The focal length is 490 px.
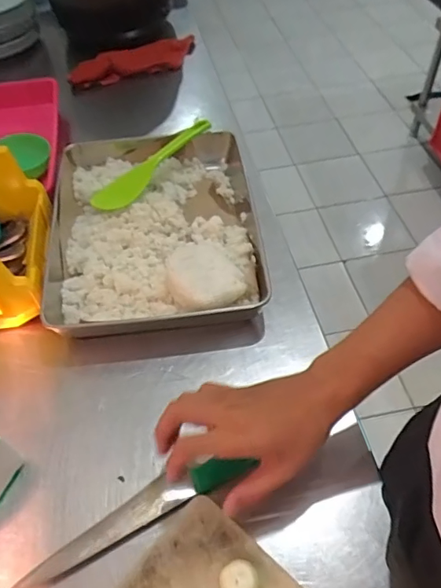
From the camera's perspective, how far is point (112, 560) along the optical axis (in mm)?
463

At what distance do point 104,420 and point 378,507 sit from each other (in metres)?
0.30

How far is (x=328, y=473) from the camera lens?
1.696ft

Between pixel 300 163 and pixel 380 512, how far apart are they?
6.376ft

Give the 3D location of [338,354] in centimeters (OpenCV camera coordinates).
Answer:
(10.6, 5.4, 44.8)

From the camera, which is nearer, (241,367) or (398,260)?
(241,367)

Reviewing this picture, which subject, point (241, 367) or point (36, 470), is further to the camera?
point (241, 367)

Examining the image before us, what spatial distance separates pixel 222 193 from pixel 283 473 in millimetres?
468

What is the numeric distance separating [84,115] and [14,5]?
422mm

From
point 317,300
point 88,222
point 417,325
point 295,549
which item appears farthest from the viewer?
point 317,300

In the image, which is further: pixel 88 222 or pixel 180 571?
pixel 88 222

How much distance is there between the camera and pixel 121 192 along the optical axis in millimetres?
767

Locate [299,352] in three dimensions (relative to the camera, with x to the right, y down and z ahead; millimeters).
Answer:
(97, 72, 613)

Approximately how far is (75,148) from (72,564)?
597mm

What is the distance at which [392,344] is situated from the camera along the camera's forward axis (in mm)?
423

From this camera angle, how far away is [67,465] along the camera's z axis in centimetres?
52.7

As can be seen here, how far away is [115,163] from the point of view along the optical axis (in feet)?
2.62

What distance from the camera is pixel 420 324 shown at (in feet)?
1.39

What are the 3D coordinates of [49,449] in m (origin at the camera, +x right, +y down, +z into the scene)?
(-0.188, 0.171, 0.539)

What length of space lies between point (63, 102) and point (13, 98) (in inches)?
3.82

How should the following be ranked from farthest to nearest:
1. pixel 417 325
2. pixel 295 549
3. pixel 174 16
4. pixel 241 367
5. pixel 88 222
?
pixel 174 16, pixel 88 222, pixel 241 367, pixel 295 549, pixel 417 325

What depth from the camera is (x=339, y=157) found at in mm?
2243

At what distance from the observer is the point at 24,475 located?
0.52 metres
